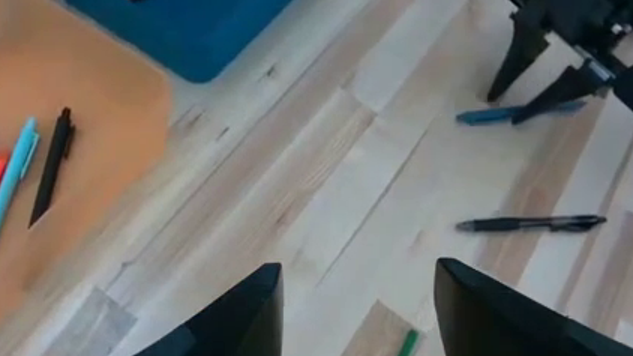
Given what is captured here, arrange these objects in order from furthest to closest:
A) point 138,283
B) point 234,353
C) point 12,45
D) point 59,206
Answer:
point 12,45 → point 138,283 → point 59,206 → point 234,353

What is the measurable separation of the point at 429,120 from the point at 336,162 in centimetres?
10.3

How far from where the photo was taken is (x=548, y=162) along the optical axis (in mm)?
457

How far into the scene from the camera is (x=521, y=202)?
1.422 ft

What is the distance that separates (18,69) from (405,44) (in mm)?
353

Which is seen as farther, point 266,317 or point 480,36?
point 480,36

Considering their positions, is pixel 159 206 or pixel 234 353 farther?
pixel 159 206

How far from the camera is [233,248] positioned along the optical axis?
0.37m

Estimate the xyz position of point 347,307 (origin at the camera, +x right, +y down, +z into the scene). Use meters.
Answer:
(0.023, 0.098, 0.366)

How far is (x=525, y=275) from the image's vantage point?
1.318ft

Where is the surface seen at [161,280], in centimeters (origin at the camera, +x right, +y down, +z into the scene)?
(-11.4, 7.5, 35.2)

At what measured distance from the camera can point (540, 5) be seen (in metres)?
0.41

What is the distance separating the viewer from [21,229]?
0.35m

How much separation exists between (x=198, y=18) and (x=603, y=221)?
0.42 meters

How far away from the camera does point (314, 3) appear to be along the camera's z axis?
19.64 inches

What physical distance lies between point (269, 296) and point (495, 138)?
1.371 feet

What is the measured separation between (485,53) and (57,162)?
1.356 ft

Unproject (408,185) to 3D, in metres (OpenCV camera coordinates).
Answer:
(0.080, 0.007, 0.422)

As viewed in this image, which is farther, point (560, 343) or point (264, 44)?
point (264, 44)

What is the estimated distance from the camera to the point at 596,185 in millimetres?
455

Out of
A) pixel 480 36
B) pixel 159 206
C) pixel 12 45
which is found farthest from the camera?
pixel 480 36

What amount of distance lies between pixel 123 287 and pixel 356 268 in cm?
17.4

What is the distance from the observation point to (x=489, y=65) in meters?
0.50
